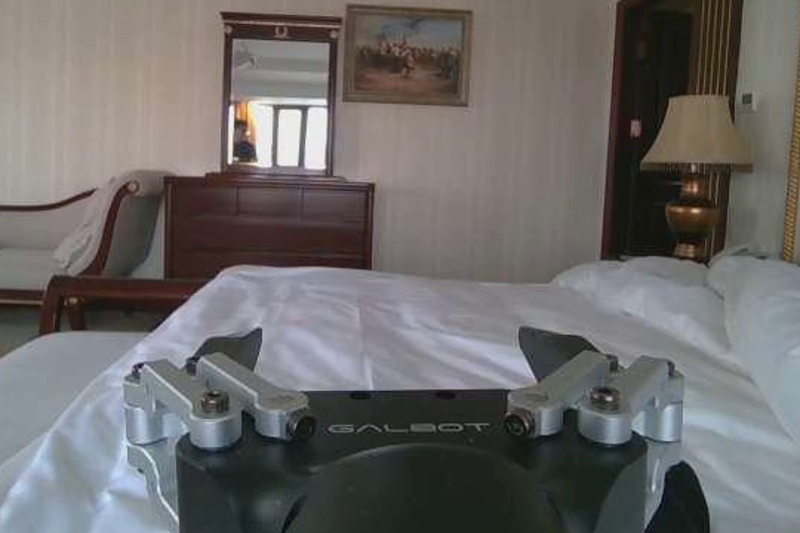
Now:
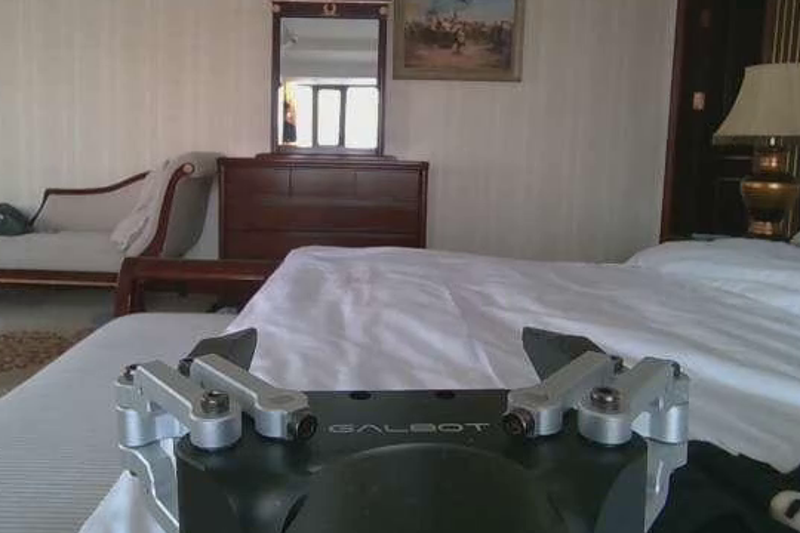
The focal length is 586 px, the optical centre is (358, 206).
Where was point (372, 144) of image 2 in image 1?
[321, 165]
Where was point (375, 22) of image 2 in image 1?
[326, 46]
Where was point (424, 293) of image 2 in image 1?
[334, 312]
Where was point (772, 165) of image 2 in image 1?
[693, 190]
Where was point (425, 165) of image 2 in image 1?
[372, 186]
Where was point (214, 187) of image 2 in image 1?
[161, 205]
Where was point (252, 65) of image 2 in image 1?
[203, 85]
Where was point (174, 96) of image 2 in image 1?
[123, 115]
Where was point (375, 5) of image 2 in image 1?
[326, 29]
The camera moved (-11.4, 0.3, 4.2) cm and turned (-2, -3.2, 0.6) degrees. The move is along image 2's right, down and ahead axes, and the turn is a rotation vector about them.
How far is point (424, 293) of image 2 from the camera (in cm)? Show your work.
In image 1: (334, 312)
Lens distortion: small
With the camera's turn undone = (334, 312) rotated by (2, 3.2, -0.6) degrees = (368, 291)
Parallax in x = 368 - 424 = -56 px
Pixels from centre = 368 - 358 = 10 px
Depth = (focal length × move right - pixels from centre × move ahead) / parallax = (586 × (-11.4) - 10 × 4.2) / (-56) = (-6680.4 - 42) / (-56) = -6722.4 / (-56) = 120.0 cm
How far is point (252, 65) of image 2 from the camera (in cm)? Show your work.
In image 1: (203, 85)
Lens distortion: small
With the camera's turn undone = (203, 85) rotated by (2, 3.2, -0.6) degrees = (235, 67)
Parallax in x = 235 - 252 = -17 px
Pixels from centre = 235 - 358 = -123 px
Depth = (focal length × move right - pixels from centre × move ahead) / parallax = (586 × (-11.4) - (-123) × 4.2) / (-17) = (-6680.4 - (-516.6)) / (-17) = -6163.8 / (-17) = 362.6 cm
